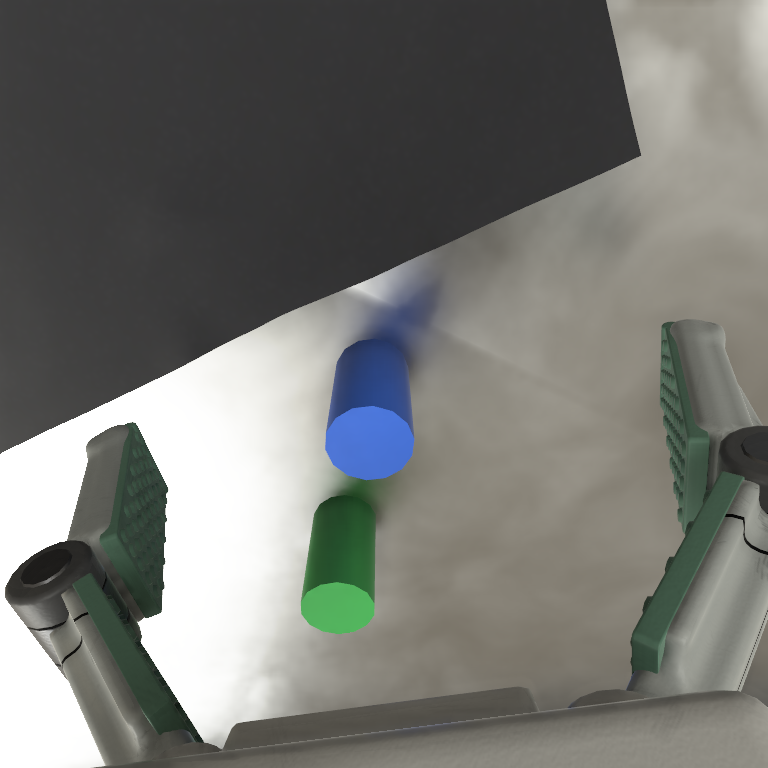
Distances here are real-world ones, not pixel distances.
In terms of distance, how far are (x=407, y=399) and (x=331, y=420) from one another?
0.026 metres

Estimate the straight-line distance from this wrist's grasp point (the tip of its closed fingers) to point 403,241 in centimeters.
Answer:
5.8

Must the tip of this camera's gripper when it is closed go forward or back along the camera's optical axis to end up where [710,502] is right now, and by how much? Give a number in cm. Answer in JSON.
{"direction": "back", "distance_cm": 6.7}

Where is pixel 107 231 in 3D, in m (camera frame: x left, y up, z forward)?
(0.087, 0.048, 0.182)

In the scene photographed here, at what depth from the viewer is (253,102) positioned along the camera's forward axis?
164mm

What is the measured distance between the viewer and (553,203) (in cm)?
17.9

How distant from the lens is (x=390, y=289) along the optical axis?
19.2 centimetres

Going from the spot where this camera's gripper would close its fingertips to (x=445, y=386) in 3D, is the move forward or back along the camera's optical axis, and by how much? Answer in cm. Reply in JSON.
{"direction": "forward", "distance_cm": 5.2}

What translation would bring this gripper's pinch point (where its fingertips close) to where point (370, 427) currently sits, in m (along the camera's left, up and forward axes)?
(0.007, -0.005, 0.007)

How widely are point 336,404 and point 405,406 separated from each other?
0.067 feet

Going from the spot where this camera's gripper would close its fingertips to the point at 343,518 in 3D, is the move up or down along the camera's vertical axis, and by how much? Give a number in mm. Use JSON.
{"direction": "down", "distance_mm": 44}

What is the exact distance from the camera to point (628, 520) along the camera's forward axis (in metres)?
0.241

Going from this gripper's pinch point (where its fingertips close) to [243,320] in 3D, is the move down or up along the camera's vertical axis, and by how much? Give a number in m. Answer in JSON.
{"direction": "up", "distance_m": 0.029}

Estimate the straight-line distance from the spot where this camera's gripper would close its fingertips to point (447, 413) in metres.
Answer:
0.061

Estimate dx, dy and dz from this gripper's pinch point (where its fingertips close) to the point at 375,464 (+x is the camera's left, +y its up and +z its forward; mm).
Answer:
(6, -16, 13)

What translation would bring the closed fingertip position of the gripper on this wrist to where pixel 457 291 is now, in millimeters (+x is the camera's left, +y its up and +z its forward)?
(-21, 38, 35)

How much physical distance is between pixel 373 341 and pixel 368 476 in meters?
0.049

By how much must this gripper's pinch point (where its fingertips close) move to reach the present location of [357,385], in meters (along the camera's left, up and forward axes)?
(0.011, 0.007, 0.015)

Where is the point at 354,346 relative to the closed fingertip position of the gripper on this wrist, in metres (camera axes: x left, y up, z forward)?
(0.013, 0.020, 0.041)

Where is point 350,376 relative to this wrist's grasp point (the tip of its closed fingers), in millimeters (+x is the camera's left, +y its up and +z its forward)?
(14, 10, 22)
